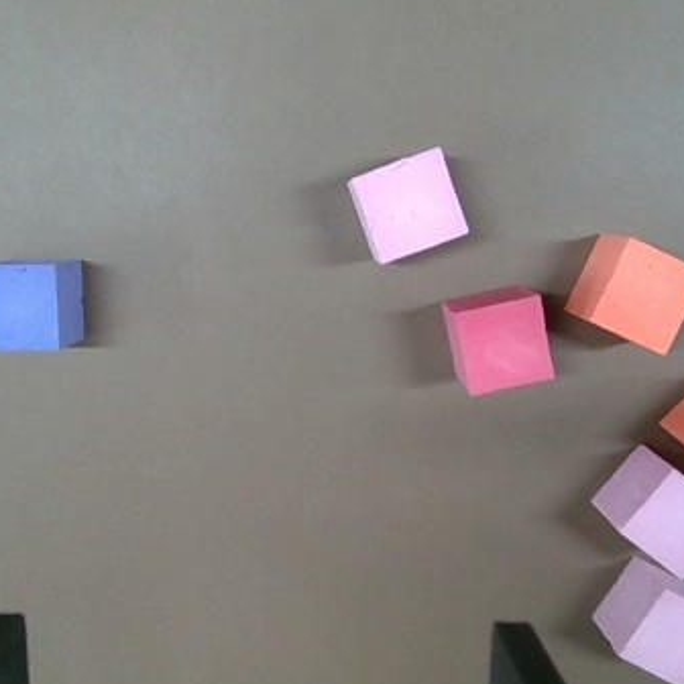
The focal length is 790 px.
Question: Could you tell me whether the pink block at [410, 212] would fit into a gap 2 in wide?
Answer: no

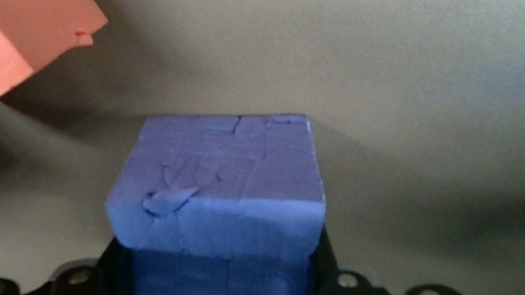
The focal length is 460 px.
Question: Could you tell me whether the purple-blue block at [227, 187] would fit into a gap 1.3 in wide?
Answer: no

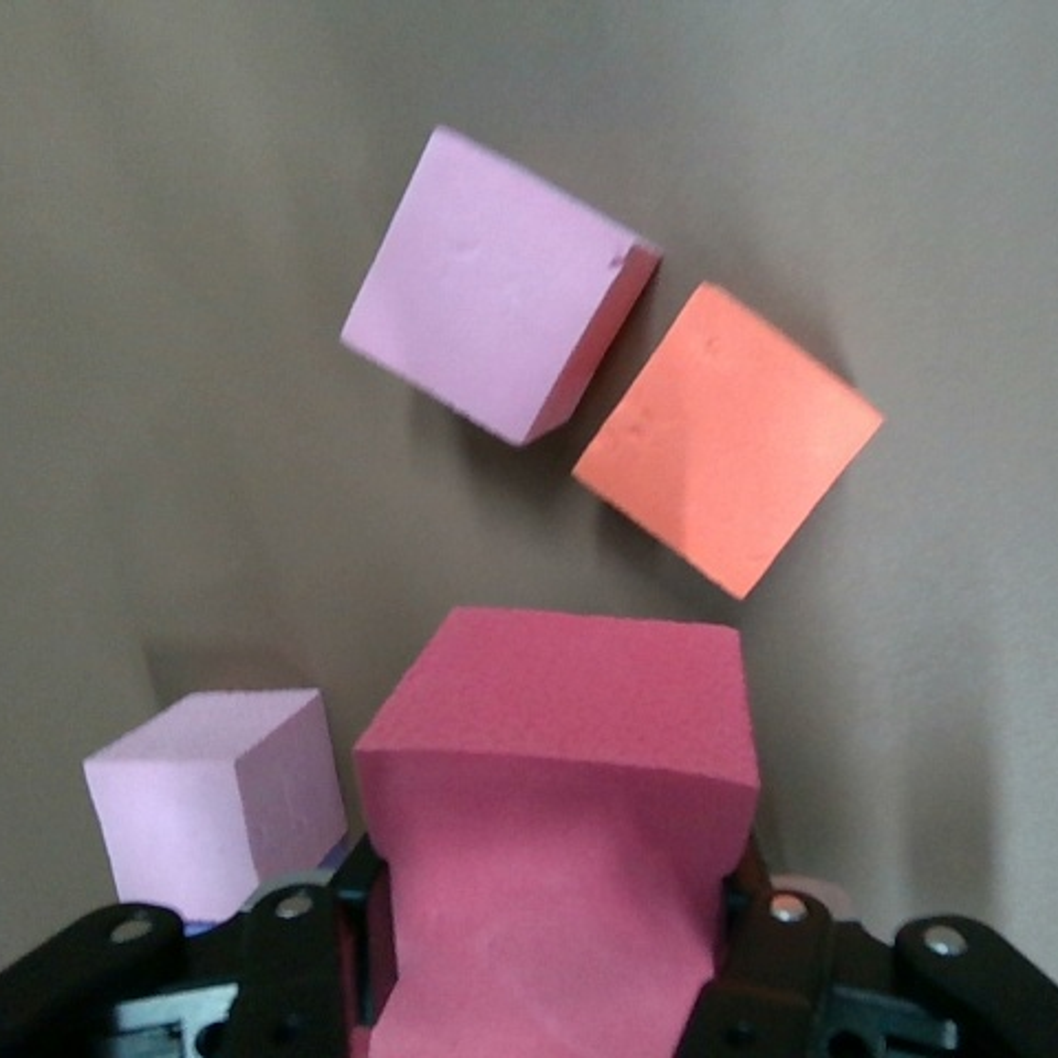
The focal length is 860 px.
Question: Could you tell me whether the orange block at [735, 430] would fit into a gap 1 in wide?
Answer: no

